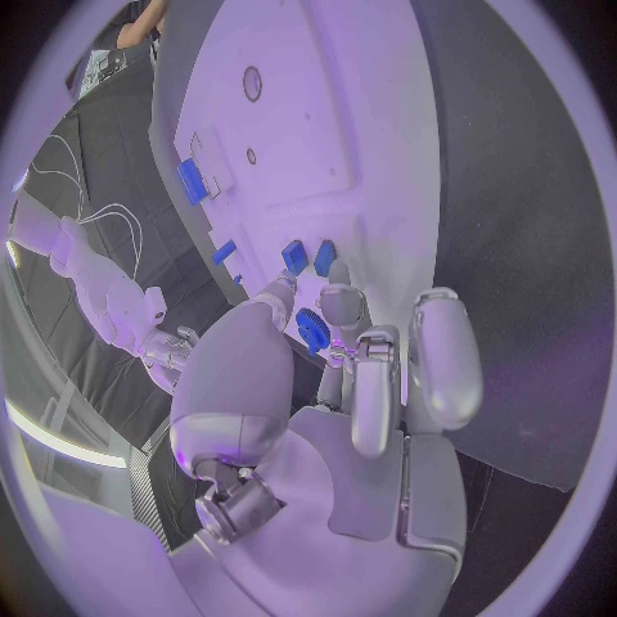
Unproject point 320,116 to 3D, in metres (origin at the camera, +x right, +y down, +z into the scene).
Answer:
(0.006, -0.087, 0.074)

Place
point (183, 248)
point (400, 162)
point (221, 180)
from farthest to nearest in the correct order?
1. point (183, 248)
2. point (221, 180)
3. point (400, 162)

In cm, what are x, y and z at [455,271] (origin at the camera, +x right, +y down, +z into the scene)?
(9.0, -1.9, 8.5)

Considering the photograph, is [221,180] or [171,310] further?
[171,310]

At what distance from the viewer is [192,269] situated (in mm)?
971

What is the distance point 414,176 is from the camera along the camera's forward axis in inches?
2.78

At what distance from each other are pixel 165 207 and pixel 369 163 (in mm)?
1175

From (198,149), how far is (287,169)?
135 millimetres

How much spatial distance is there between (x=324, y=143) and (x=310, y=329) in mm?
182

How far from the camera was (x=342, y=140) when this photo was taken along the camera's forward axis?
0.255 feet

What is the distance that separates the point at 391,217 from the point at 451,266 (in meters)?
0.04

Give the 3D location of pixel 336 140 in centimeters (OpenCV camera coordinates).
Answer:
(1.4, -7.5, 7.8)

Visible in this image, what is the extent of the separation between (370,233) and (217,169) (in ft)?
0.58

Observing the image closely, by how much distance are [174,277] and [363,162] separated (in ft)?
3.88

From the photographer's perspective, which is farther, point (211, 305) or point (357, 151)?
point (211, 305)

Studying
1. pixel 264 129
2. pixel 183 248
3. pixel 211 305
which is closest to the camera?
pixel 264 129

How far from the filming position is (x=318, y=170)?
97 mm

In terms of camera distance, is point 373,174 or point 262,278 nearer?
point 373,174

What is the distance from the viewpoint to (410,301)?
117mm

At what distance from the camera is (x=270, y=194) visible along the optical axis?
0.458 feet

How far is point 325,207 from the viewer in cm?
11.9

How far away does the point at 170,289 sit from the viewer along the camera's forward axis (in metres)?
0.87

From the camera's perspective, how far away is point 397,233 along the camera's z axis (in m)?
0.10
